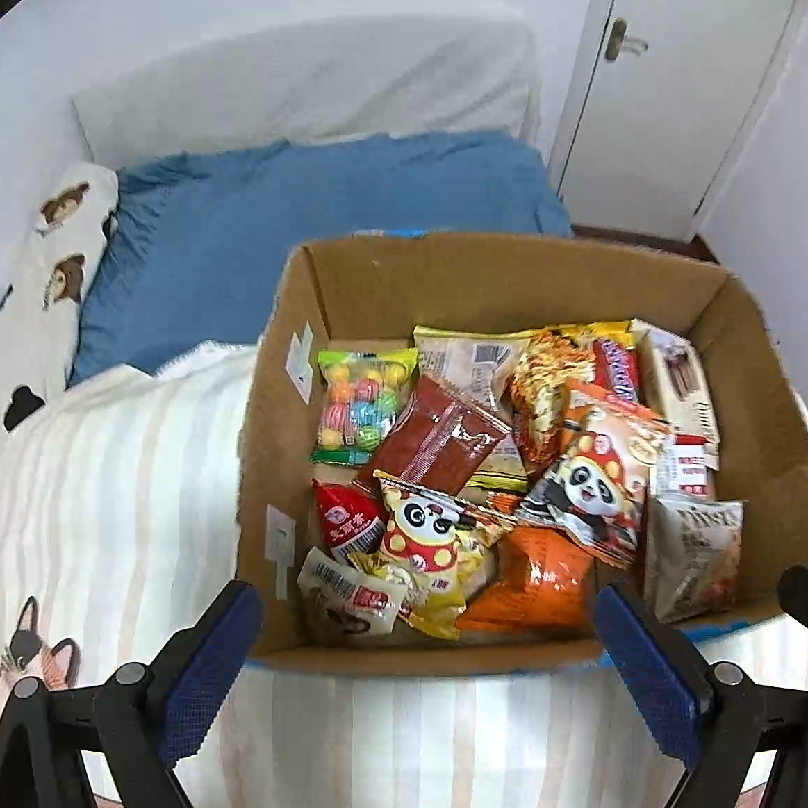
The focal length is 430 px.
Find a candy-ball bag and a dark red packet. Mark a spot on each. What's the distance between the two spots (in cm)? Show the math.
Candy-ball bag: pixel (363, 406), depth: about 27.6 cm
Dark red packet: pixel (442, 434), depth: about 25.4 cm
Gap in the image plane: about 5.4 cm
Depth gap = 27.6 - 25.4 = 2.2 cm
Distance = sqrt(gap in the image plane^2 + depth gap^2) = sqrt(5.4^2 + 2.2^2) = 5.8 cm
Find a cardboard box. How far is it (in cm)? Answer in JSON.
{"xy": [765, 434], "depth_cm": 23.0}
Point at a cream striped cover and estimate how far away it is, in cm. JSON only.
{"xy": [98, 517], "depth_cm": 25.3}
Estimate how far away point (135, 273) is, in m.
0.792
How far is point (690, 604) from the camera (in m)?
0.221
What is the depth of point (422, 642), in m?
0.245
